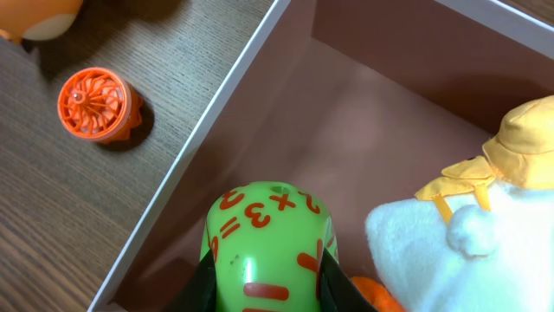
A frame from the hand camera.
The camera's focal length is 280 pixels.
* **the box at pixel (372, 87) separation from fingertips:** 157 millimeters
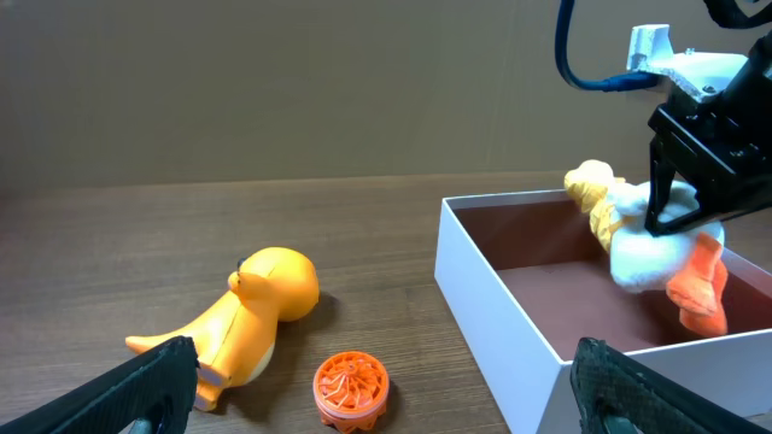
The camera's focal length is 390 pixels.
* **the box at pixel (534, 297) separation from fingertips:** 325 millimeters
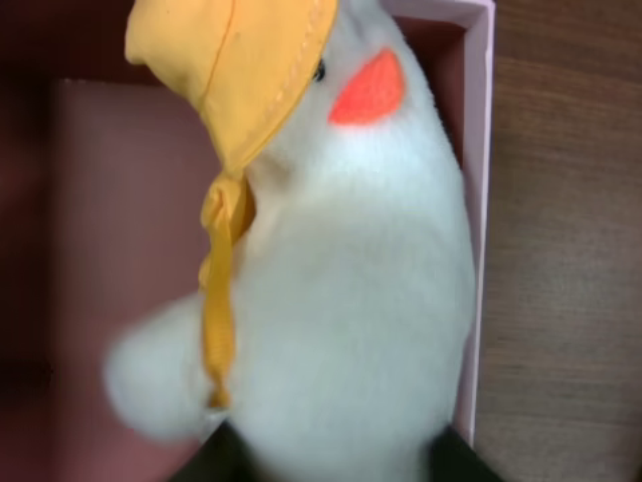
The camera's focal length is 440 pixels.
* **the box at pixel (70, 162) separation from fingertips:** 159 millimeters
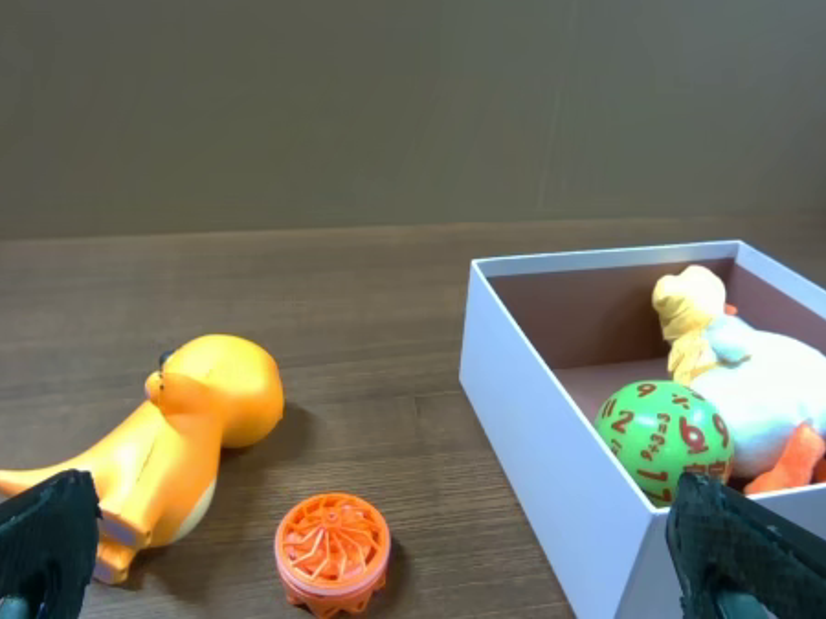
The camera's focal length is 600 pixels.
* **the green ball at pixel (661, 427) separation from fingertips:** 228 millimeters
